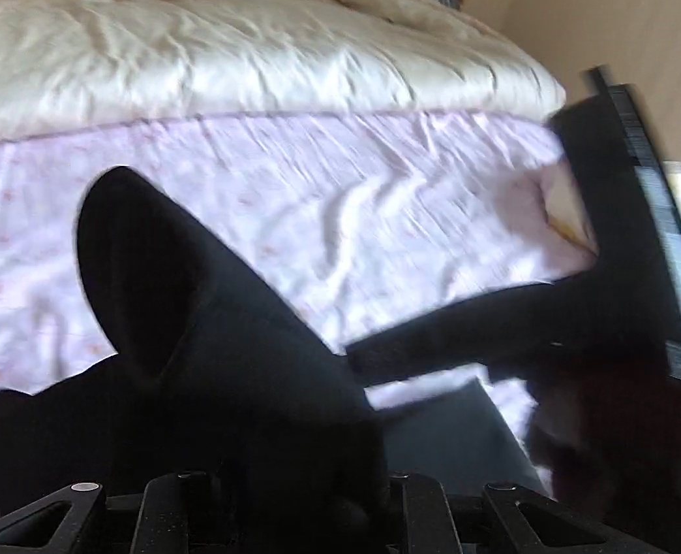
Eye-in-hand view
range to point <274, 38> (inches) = 31.6
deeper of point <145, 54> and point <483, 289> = point <145, 54>
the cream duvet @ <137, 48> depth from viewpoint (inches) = 25.9
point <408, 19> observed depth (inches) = 43.0
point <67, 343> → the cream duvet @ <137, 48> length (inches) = 21.2
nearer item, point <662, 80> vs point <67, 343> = point <67, 343>
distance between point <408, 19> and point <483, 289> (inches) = 33.8
